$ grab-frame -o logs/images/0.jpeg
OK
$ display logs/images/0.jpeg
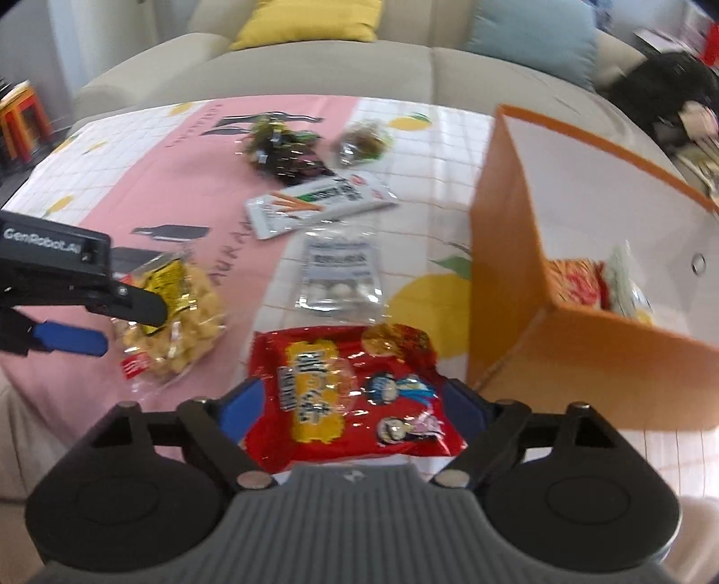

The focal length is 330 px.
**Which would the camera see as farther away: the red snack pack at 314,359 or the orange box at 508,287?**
the red snack pack

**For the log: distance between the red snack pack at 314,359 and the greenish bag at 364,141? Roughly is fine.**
26 cm

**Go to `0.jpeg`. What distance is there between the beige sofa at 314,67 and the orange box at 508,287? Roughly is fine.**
69 cm

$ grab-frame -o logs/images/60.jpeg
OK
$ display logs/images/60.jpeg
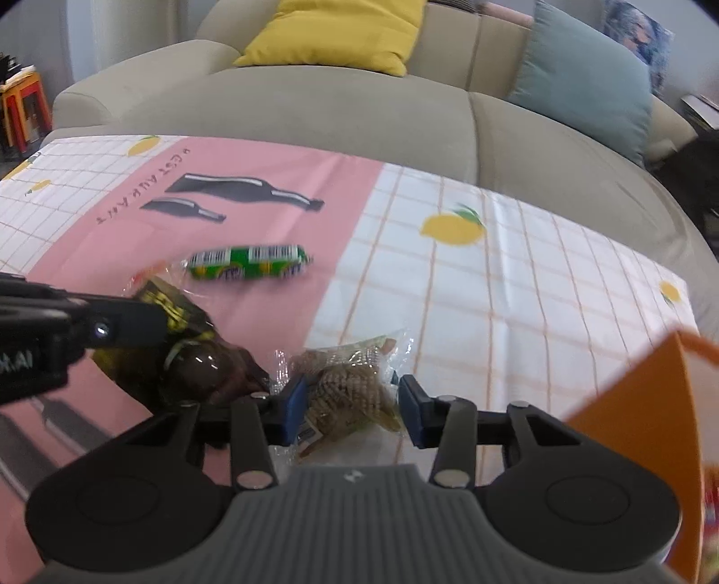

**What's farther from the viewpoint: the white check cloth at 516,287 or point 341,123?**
point 341,123

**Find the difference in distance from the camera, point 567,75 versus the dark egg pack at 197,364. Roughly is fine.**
50 cm

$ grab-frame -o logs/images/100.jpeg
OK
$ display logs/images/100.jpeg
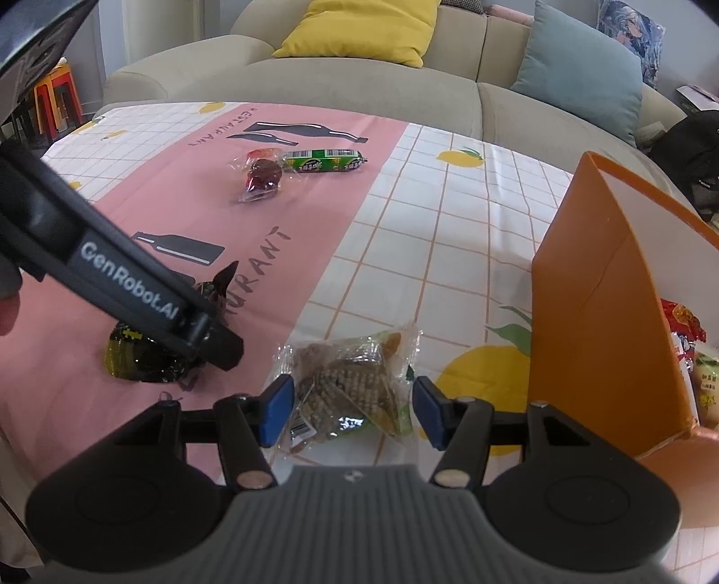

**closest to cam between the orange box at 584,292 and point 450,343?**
the orange box at 584,292

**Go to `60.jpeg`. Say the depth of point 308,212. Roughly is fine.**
29 cm

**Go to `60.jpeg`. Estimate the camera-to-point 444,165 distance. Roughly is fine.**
41 cm

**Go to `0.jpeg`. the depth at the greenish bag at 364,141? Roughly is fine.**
34 cm

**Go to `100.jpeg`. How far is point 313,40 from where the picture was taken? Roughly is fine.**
75 cm

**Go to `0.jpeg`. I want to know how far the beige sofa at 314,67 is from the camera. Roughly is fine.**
60 cm

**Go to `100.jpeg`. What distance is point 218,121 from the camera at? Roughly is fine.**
43 cm

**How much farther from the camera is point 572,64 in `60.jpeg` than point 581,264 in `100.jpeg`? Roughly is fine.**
43 cm

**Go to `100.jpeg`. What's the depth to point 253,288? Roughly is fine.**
22 cm

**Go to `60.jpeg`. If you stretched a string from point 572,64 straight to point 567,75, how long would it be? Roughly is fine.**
4 cm

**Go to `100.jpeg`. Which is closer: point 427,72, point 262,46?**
point 427,72

